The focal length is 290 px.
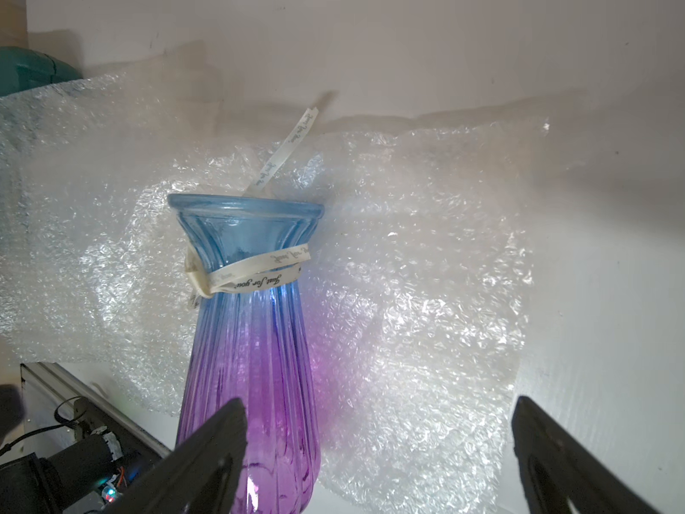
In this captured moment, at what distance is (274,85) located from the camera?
244 millimetres

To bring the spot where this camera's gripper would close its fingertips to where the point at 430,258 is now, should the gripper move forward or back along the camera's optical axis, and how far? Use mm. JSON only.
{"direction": "forward", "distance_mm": 98}

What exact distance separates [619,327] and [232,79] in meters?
0.336

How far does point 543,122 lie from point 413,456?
0.233 metres

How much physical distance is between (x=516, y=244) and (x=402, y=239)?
7.2cm

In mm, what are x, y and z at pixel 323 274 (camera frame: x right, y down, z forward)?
(-14, 13, 236)

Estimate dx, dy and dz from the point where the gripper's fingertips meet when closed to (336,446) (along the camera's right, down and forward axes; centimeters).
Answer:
(-1.4, 10.2, 15.6)

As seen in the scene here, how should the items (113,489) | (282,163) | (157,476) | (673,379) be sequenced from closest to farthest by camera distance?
(157,476)
(673,379)
(282,163)
(113,489)

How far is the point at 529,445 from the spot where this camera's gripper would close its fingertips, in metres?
0.049

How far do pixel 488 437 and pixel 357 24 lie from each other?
0.946ft

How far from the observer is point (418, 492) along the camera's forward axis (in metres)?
0.219

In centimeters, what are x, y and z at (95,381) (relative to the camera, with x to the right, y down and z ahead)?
(-36.7, 17.3, 47.3)

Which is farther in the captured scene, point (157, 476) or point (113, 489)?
point (113, 489)

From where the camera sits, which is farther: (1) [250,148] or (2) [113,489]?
(2) [113,489]

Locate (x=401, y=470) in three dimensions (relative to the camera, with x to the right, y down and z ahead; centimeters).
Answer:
(4.7, 15.5, 22.3)

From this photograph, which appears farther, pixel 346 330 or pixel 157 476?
pixel 346 330

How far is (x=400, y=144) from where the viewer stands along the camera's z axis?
197 millimetres

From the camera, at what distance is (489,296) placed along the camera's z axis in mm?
179

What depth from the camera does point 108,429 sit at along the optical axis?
44.2 centimetres

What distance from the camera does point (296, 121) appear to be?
23.6 cm

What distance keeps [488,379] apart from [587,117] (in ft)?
0.525

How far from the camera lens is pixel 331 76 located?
0.718ft

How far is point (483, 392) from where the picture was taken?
18.8 cm

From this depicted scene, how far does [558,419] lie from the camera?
0.171 meters

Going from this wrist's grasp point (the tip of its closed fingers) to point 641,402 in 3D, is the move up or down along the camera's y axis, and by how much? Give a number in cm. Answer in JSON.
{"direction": "down", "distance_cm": 2.9}

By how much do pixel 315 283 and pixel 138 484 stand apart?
0.576 ft

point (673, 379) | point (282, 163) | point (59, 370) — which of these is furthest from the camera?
point (59, 370)
